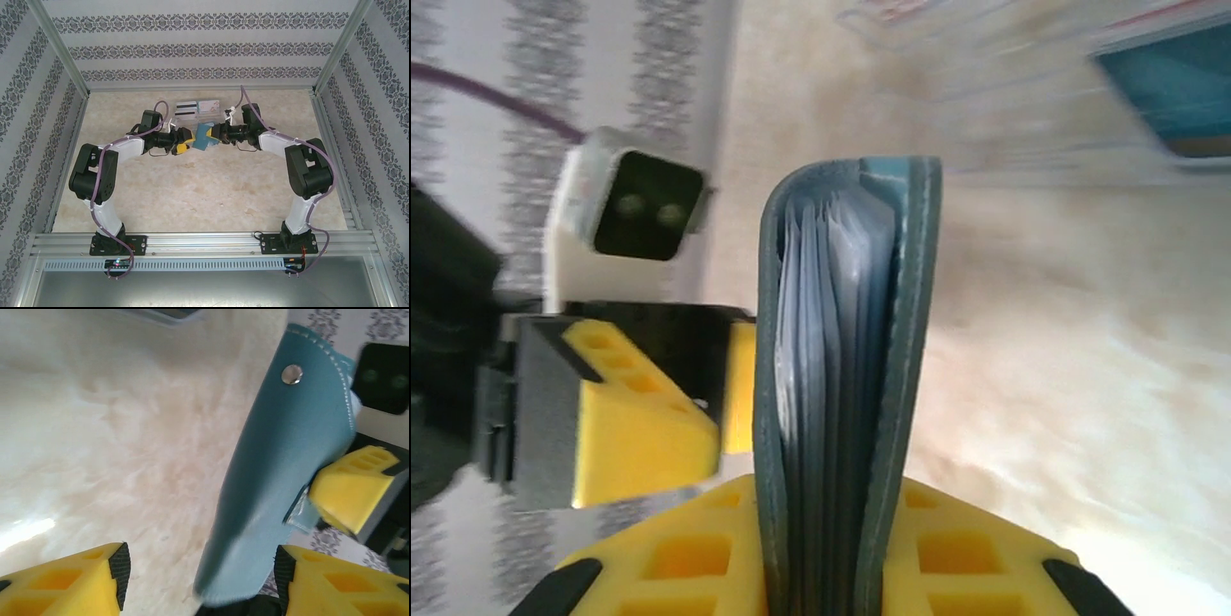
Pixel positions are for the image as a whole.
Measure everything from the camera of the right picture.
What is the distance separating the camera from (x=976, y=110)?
0.235m

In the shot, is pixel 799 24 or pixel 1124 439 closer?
pixel 1124 439

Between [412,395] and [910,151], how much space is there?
26.6 cm

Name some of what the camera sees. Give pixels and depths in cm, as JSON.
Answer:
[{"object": "card holder", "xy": [847, 321], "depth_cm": 6.8}]

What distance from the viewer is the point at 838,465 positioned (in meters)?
0.067

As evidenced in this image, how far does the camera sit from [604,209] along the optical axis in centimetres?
18.2

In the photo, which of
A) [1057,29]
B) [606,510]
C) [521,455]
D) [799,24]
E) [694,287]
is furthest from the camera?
[606,510]

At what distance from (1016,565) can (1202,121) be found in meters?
0.130

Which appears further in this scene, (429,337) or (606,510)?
(606,510)

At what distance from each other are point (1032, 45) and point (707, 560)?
0.224 metres

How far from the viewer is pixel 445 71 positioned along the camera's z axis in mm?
541

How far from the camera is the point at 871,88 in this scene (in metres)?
0.318

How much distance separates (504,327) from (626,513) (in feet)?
2.325

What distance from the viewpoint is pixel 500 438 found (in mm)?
168

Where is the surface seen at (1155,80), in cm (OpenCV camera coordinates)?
(8.3, -5.8, 12.4)

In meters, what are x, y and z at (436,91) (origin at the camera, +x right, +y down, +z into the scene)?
(-0.419, -0.242, 0.542)

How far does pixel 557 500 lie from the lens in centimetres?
13.7

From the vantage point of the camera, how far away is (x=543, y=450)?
0.142 m
